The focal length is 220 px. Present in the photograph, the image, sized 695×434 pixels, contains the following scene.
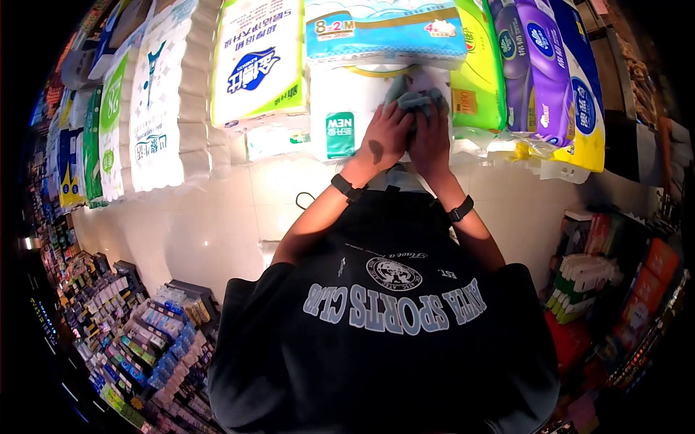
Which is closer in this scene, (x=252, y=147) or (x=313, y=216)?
(x=313, y=216)

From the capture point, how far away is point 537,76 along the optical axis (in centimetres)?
27.3

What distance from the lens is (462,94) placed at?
1.372 ft

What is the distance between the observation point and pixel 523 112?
350 mm

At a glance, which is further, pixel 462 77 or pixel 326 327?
pixel 462 77

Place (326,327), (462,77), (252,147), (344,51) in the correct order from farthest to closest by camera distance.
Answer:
(252,147), (462,77), (344,51), (326,327)

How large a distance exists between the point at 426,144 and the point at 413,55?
182mm

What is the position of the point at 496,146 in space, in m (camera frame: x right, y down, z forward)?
(0.510, -0.272, 0.684)

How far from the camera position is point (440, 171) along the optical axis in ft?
1.348

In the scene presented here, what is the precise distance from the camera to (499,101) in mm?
415

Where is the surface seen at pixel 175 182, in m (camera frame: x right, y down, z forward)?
(-0.513, -0.101, 0.456)

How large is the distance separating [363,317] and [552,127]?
1.662ft

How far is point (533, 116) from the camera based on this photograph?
320mm

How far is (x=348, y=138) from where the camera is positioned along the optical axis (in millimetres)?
451

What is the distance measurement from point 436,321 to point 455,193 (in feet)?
0.898

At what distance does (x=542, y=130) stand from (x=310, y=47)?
490 mm

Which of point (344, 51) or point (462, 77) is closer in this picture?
point (344, 51)

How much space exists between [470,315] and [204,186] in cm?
74.1

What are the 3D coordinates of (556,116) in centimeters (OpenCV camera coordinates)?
(42.0, -22.0, 29.5)

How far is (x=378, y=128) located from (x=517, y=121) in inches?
13.18

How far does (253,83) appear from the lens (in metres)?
0.391

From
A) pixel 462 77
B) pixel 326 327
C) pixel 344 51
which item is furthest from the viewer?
pixel 462 77

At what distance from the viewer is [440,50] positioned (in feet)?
1.028
